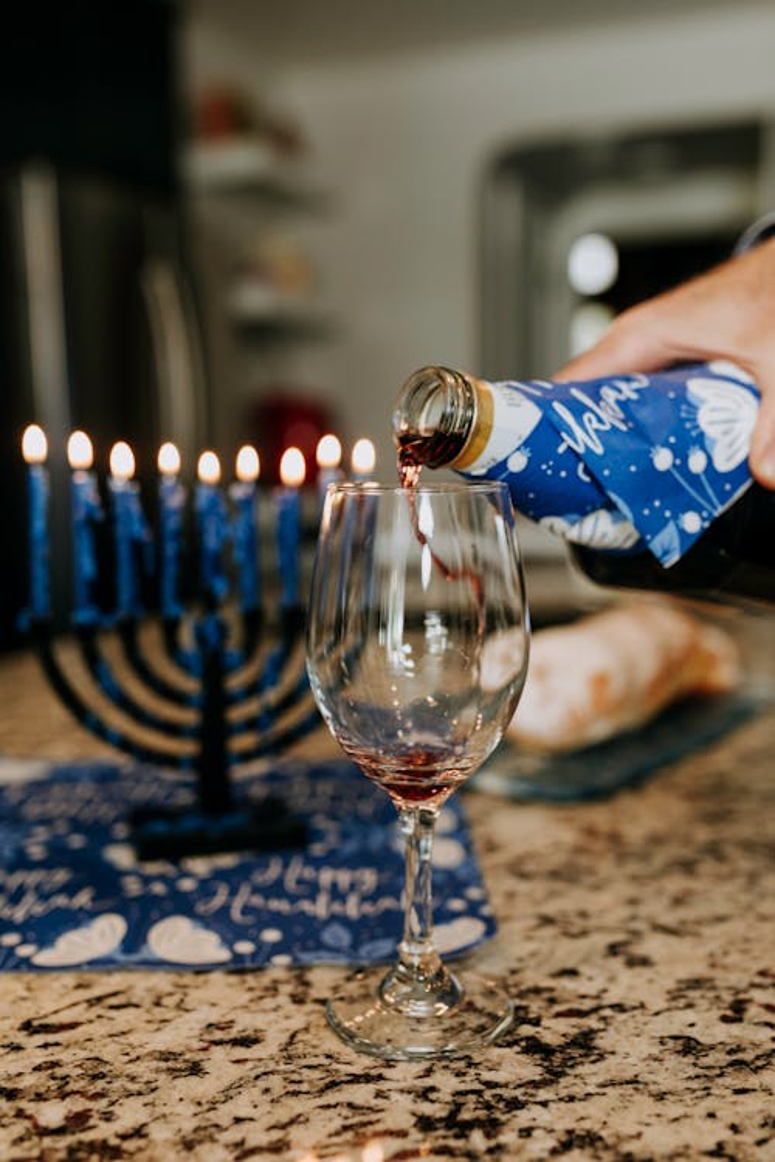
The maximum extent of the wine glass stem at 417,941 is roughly 8.4 cm.
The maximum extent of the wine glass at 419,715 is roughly 22.1 cm.
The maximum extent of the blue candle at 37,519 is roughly 9.6 cm.
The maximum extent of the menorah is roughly 21.6 cm.
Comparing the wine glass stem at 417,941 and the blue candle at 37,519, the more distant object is the blue candle.
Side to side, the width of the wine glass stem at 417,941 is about 1.1 cm.
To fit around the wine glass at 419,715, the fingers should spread 7.4 cm.
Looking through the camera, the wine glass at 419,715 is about 66.8 cm away.
